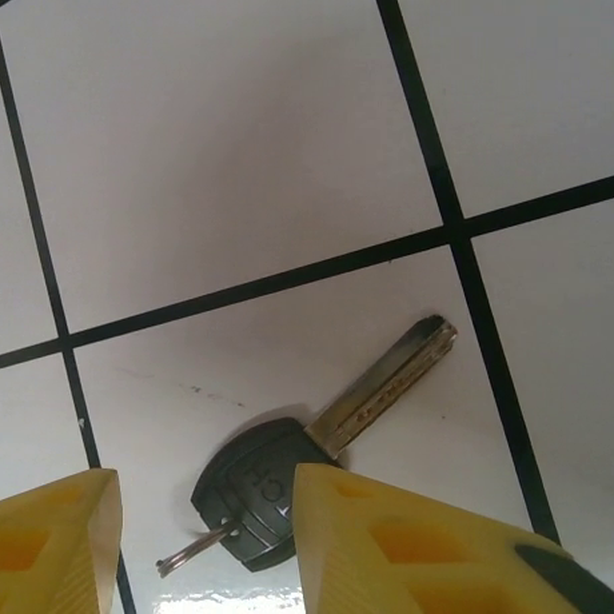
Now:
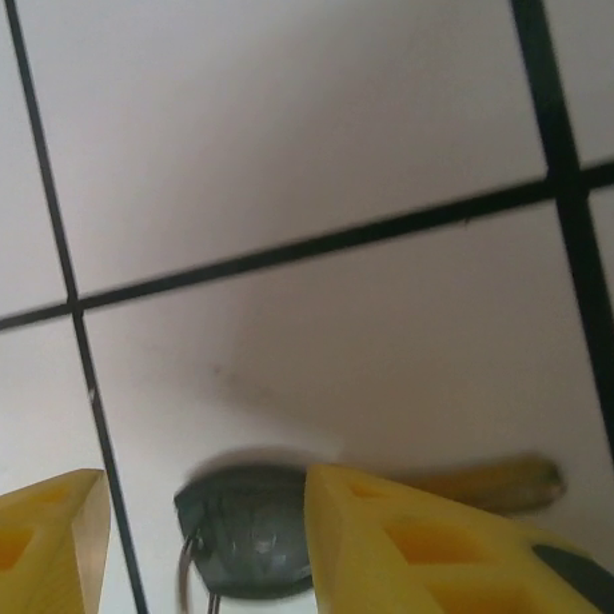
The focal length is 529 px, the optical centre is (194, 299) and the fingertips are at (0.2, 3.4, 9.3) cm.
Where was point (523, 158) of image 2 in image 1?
[424, 208]
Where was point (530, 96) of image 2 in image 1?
[422, 157]
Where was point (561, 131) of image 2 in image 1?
[446, 186]
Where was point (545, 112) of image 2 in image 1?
[433, 171]
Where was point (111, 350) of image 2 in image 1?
[101, 380]
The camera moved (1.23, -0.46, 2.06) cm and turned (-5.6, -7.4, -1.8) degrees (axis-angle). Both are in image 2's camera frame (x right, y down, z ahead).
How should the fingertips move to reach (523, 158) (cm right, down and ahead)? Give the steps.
Same point in image 1: (424, 208)
Lens distortion: small
Corrected for the turn = (424, 208) rotated by (5.6, 7.4, 1.8) degrees = (521, 154)
Disparity in y = 154 − 158 = -4 px, too small to triangulate
Estimated depth ≈ 7.8 cm
Right of the camera = (x − centre x) × depth ÷ focal length = (523 − 194) × 7.8 ÷ 529 = 4.9 cm
Down from the camera = (y − centre y) × depth ÷ focal length = (158 − 299) × 7.8 ÷ 529 = -2.1 cm
Offset = (right, down, depth) − fingertips = (4.9, -2.1, 7.8) − (0.2, 3.4, 9.3) = (4.7, -5.5, -1.5) cm
Between the fingers? no
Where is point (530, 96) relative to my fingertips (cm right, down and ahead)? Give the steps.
Same point in image 1: (422, 157)
Lens distortion: small
Corrected for the turn = (422, 157) rotated by (5.6, 7.4, 1.8) degrees = (523, 97)
Disparity in x = 523 − 530 = -7 px, too small to triangulate
Estimated depth ≈ 7.6 cm
Right of the camera = (x − centre x) × depth ÷ focal length = (530 − 194) × 7.6 ÷ 529 = 4.8 cm
Down from the camera = (y − centre y) × depth ÷ focal length = (96 − 299) × 7.6 ÷ 529 = -2.9 cm
Offset = (right, down, depth) − fingertips = (4.8, -2.9, 7.6) − (0.2, 3.4, 9.3) = (4.6, -6.3, -1.7) cm
Between the fingers? no
